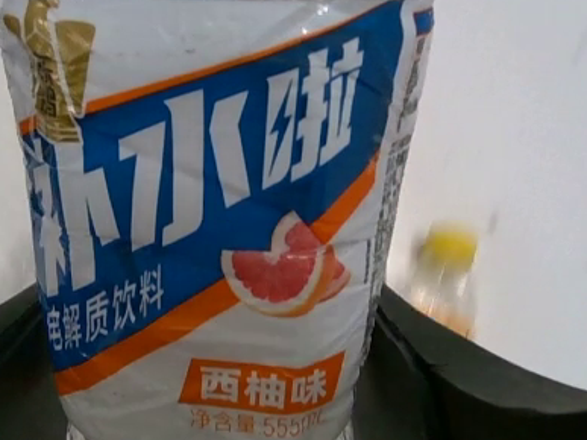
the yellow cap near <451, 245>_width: 3.1 centimetres
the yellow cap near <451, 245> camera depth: 38.3 centimetres
